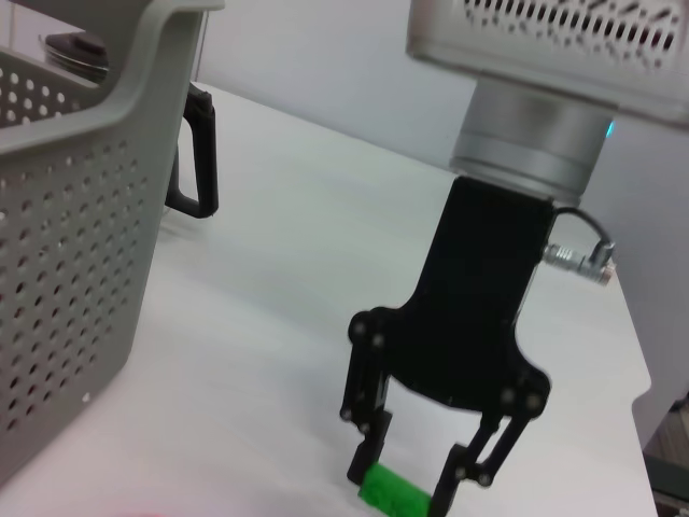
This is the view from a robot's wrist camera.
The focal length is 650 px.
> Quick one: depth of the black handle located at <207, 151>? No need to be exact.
18 inches or so.
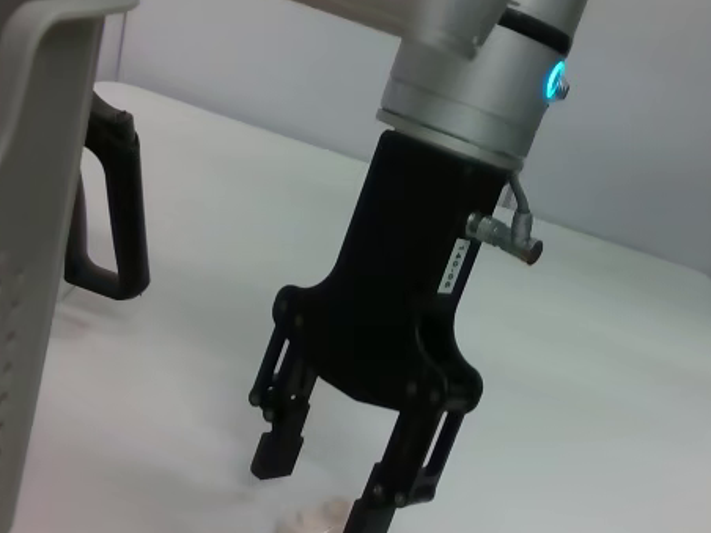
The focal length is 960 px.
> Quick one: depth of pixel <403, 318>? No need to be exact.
13 inches or so.
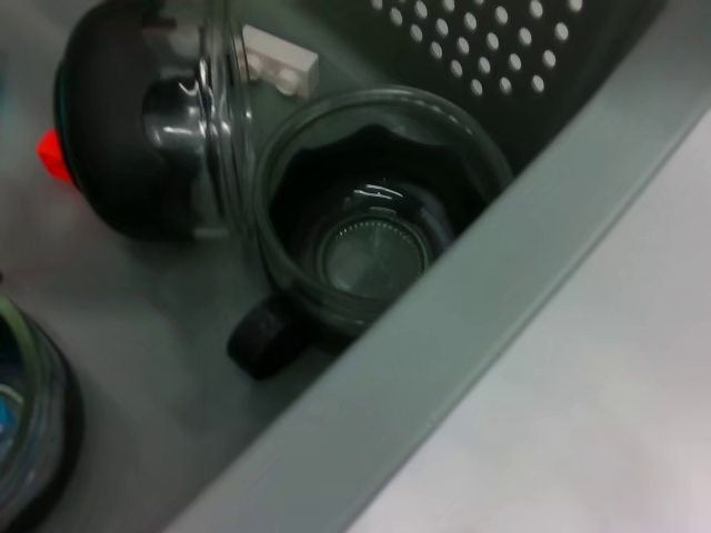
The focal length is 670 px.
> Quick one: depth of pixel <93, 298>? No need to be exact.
9 inches or so.
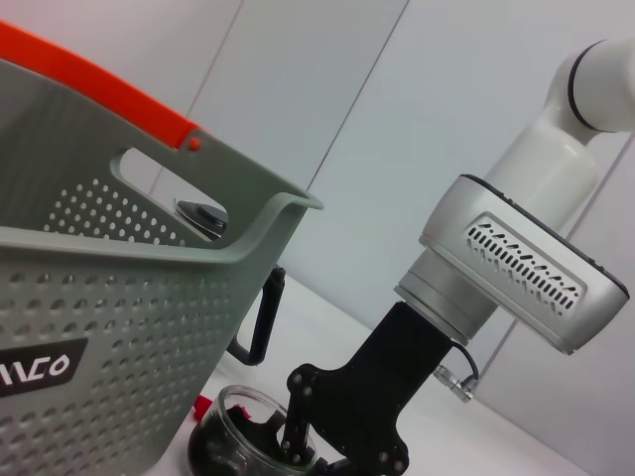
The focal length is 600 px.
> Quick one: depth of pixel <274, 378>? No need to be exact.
23 inches or so.
